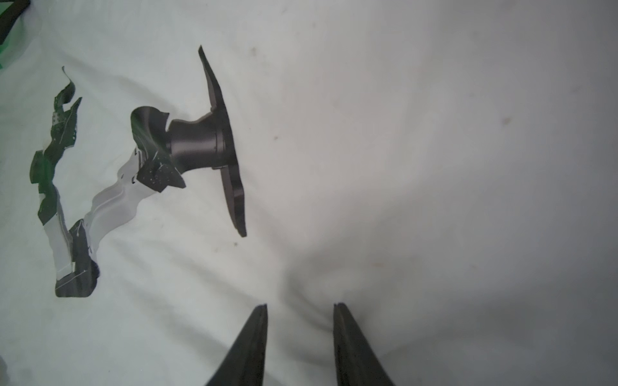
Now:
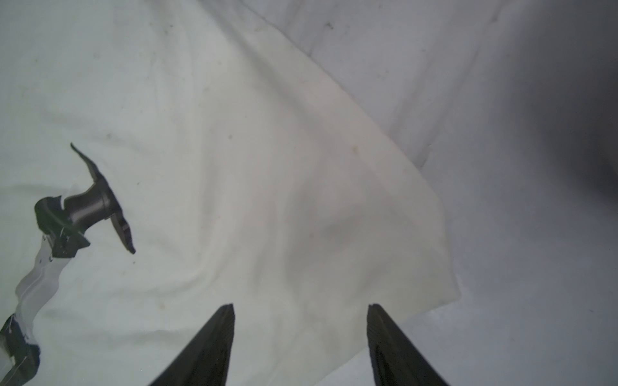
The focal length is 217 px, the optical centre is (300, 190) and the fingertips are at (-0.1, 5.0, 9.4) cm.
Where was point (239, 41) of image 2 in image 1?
out of view
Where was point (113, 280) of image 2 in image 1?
[199, 251]
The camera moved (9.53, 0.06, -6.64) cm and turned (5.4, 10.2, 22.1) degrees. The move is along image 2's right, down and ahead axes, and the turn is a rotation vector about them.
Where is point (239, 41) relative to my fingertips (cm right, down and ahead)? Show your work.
Match in image 1: out of view, so can't triangulate
Depth by eye ~ 16.4 cm
Right of the camera ~ -4.6 cm
Down from the camera ~ -10.6 cm
From the fingertips = (right, down, depth) - fingertips = (-4.6, -10.6, 16.4) - (-0.1, 5.0, 9.4) = (-4.5, -15.6, 7.0) cm
Between the fingers? no
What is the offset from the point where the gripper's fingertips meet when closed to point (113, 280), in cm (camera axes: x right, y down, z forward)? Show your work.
Match in image 1: (199, 251)
Lens distortion: small
Without the rotation = (199, 251) rotated by (-5.4, -10.2, -22.1) degrees = (183, 327)
Disparity in x = 183 - 113 = 70 px
Pixels from centre = 183 - 300 = -117 px
Depth = (focal length * move right - pixels from centre * move ahead) / disparity = (217 * 9.53 - (-117) * (-6.64)) / 70 = (2068.01 - 776.88) / 70 = 1291.13 / 70 = 18.4 cm
Right of the camera ~ -15.9 cm
Down from the camera ~ 7.2 cm
From the fingertips = (right, down, depth) - fingertips = (-15.9, 7.2, 18.4) - (-0.1, 5.0, 9.4) = (-15.8, 2.2, 9.0) cm
Between the fingers? no
